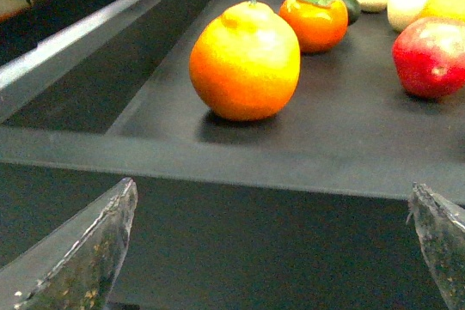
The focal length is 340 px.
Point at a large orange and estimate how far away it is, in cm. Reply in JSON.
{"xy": [245, 56], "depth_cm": 24.6}
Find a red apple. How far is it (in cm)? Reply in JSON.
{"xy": [437, 52], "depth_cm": 29.6}
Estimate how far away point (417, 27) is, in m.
0.318
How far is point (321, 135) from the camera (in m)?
0.279
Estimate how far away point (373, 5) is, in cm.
58.3
